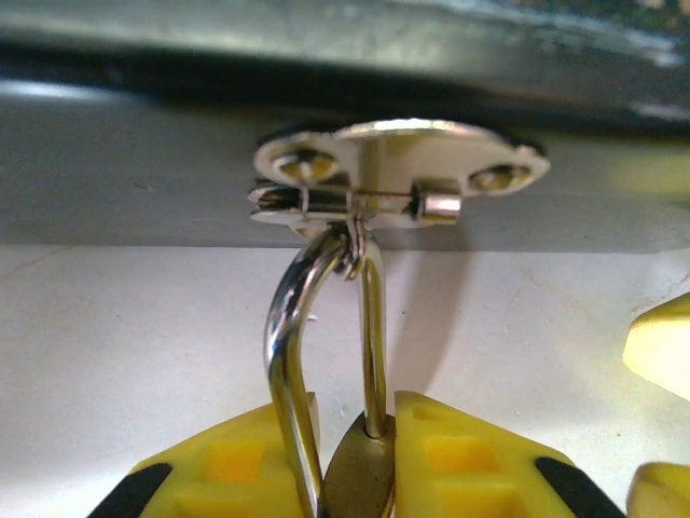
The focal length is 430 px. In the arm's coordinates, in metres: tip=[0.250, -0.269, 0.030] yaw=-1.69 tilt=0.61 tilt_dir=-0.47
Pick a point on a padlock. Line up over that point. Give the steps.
Padlock: at (361, 480)
Going straight down, the gripper lands at: (352, 416)
Gap right in the picture ≈ -0.002 m
Gap up in the picture ≈ -0.007 m
Picture right, in the arm's axes = (cos(yaw), sin(yaw)) = (cos(-1.69), sin(-1.69)) = (-0.119, -0.993)
Picture up, in the arm's axes = (-sin(yaw), cos(yaw)) = (0.993, -0.119)
Move = gap right × picture right + gap up × picture up = -0.002 × (-0.119, -0.993) + (-0.007) × (0.993, -0.119) = (-0.007, 0.003) m
New position = tip + move = (0.250, -0.269) + (-0.007, 0.003) = (0.243, -0.266) m
Distance to move = √((-0.007)² + 0.003²) = 0.008 m
Lined up to begin with (within 0.02 m)? 0.008 < 0.02, so yes
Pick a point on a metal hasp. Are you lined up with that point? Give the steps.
Metal hasp: at (399, 162)
Going straight down, the gripper lands at: (352, 416)
Gap right in the picture ≈ -0.006 m, after correcting for the viewing angle (in raw pixels, the point is right of the landing spot)
Gap up in the picture ≈ 0.041 m
Picture right, in the arm's axes = (cos(yaw), sin(yaw)) = (cos(-1.69), sin(-1.69)) = (-0.119, -0.993)
Picture up, in the arm's axes = (-sin(yaw), cos(yaw)) = (0.993, -0.119)
Move = gap right × picture right + gap up × picture up = -0.006 × (-0.119, -0.993) + 0.041 × (0.993, -0.119) = (0.041, 0.001) m
New position = tip + move = (0.250, -0.269) + (0.041, 0.001) = (0.291, -0.268) m
Distance to move = √(0.041² + 0.001²) = 0.041 m
Lined up (within 0.02 m)? 0.041 ≥ 0.02, so no
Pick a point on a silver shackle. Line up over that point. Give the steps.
Silver shackle: at (283, 345)
Going straight down, the gripper lands at: (352, 416)
Gap right in the picture ≈ -0.017 m
Gap up in the picture ≈ 0.019 m
Picture right, in the arm's axes = (cos(yaw), sin(yaw)) = (cos(-1.69), sin(-1.69)) = (-0.119, -0.993)
Picture up, in the arm's axes = (-sin(yaw), cos(yaw)) = (0.993, -0.119)
Move = gap right × picture right + gap up × picture up = -0.017 × (-0.119, -0.993) + 0.019 × (0.993, -0.119) = (0.021, 0.015) m
New position = tip + move = (0.250, -0.269) + (0.021, 0.015) = (0.271, -0.254) m
Distance to move = √(0.021² + 0.015²) = 0.026 m
Lined up to begin with (within 0.02 m)? 0.026 ≥ 0.02, so no
